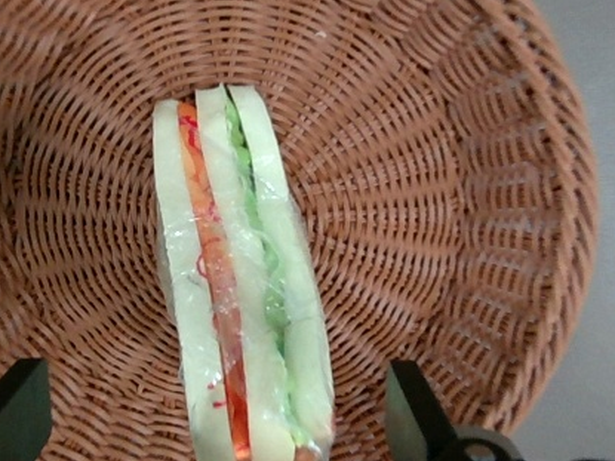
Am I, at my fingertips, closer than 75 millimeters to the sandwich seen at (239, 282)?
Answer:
Yes.
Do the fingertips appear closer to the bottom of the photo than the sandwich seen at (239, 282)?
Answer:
Yes.
